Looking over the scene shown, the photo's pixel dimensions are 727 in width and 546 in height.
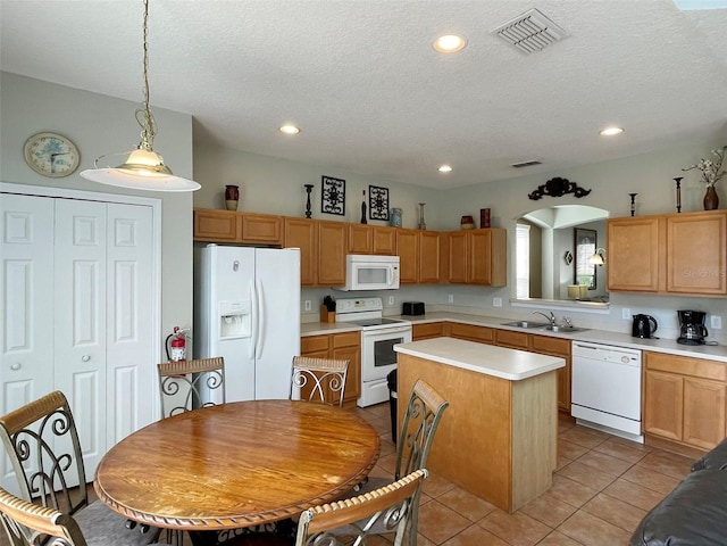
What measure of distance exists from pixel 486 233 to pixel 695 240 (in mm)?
2196

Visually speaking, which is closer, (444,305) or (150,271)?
(150,271)

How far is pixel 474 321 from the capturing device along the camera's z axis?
16.4 feet

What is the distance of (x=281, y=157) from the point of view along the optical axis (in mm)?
4352

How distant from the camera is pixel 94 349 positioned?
8.97 feet

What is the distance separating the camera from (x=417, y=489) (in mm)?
1208

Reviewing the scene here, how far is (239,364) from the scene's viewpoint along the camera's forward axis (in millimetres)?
3309

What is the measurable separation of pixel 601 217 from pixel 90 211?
17.0ft

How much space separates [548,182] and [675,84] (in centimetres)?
229

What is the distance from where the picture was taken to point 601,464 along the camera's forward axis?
3158 millimetres

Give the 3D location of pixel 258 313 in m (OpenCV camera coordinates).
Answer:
(-0.90, 0.35, 3.37)

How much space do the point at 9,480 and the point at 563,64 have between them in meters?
4.22

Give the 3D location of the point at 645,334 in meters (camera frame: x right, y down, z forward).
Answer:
(2.76, 0.61, 3.85)

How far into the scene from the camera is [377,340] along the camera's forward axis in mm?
4434

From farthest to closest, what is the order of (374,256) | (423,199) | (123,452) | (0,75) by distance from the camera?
(423,199) → (374,256) → (0,75) → (123,452)

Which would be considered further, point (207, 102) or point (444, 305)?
point (444, 305)

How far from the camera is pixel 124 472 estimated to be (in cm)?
150

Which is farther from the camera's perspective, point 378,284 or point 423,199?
point 423,199

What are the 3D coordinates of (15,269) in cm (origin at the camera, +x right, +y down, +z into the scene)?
(-219, -2, 247)

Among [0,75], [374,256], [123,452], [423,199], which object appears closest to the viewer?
[123,452]

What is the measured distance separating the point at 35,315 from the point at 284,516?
2319 mm

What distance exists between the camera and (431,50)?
2.14 meters

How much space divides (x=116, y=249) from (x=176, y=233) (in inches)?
16.4
